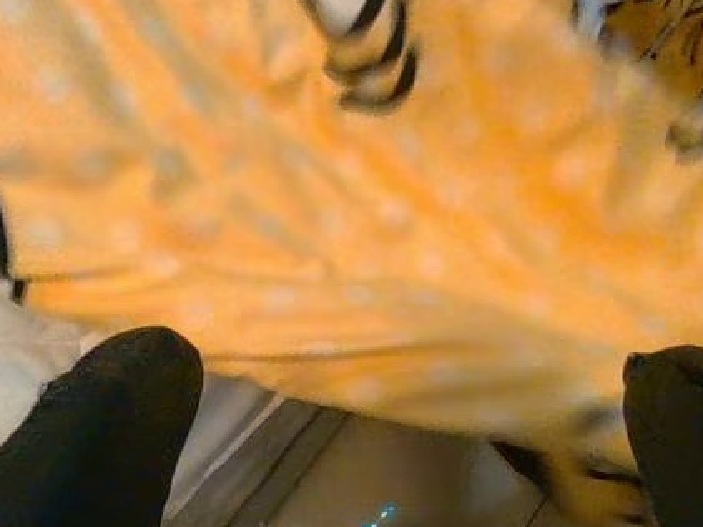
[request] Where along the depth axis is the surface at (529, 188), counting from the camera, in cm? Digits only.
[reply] 26.8
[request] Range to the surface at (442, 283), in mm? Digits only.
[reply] 253
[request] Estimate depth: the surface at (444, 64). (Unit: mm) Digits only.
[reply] 268
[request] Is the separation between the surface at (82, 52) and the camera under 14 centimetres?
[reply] No
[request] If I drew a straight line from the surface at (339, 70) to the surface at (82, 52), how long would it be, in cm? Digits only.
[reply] 9.8
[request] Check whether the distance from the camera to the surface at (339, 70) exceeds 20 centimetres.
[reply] Yes
